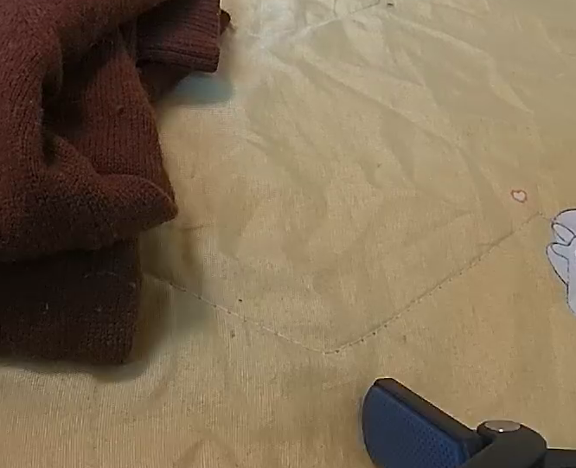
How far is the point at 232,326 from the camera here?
16.1cm

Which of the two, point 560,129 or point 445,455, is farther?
point 560,129

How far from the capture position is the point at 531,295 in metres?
0.18

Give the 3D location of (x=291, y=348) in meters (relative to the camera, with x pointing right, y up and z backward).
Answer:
(0.001, -0.028, -0.160)

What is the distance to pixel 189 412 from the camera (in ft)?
0.47

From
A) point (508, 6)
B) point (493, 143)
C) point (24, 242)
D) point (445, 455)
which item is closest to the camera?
point (445, 455)

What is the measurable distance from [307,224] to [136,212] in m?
0.06

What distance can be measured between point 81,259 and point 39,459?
47 mm

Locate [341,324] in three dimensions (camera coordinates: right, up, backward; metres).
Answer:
(0.014, -0.023, -0.167)

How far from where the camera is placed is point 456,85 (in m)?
0.25

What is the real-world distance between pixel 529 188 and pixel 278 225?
94mm

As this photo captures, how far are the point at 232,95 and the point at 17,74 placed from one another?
96 millimetres

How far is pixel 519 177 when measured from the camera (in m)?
0.22

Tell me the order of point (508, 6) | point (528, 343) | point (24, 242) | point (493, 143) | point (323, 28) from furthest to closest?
point (508, 6), point (323, 28), point (493, 143), point (528, 343), point (24, 242)

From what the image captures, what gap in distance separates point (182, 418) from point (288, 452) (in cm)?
2.6

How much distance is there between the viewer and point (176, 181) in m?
0.19

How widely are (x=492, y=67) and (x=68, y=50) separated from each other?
0.18 meters

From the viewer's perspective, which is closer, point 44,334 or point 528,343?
point 44,334

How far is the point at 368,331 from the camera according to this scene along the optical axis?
167 mm

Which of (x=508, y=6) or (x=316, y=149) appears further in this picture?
(x=508, y=6)

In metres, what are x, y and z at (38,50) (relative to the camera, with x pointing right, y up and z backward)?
(-0.061, 0.046, -0.148)

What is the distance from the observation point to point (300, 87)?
0.23m

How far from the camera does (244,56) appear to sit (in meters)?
0.24
